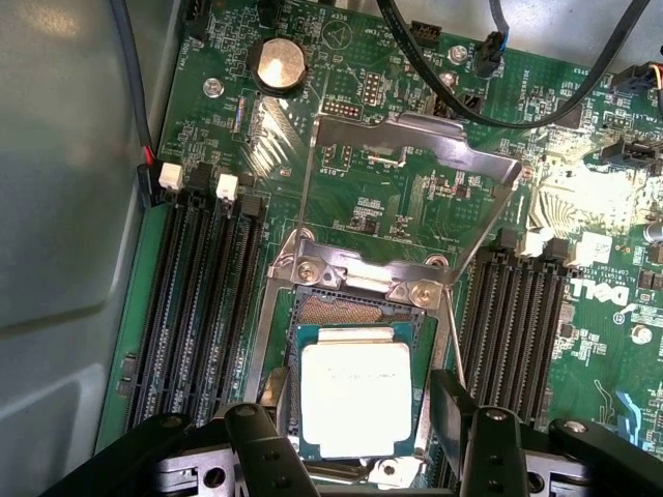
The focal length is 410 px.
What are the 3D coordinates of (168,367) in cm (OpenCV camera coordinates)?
(-6.3, 4.4, 15.7)

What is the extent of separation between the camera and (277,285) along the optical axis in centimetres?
16.1

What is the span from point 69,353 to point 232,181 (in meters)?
0.078

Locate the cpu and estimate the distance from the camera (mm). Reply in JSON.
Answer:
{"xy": [354, 398], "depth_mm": 144}

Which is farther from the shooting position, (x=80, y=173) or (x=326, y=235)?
(x=326, y=235)

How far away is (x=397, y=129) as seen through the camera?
0.102 metres

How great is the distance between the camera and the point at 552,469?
3.38 inches

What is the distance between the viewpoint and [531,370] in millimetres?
165

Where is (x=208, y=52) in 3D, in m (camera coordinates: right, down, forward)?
(-0.049, -0.081, 0.163)

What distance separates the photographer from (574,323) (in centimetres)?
17.0

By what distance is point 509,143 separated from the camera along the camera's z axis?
16.9 cm

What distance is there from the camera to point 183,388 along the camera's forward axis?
15.9cm

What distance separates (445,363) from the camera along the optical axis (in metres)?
0.165

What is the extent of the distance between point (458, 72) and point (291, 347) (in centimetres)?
13.2

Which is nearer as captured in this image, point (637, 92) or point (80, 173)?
point (80, 173)

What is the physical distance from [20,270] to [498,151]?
0.169 metres

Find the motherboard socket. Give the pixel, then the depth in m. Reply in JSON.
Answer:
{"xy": [311, 312], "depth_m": 0.161}

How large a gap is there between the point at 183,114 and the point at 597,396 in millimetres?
207
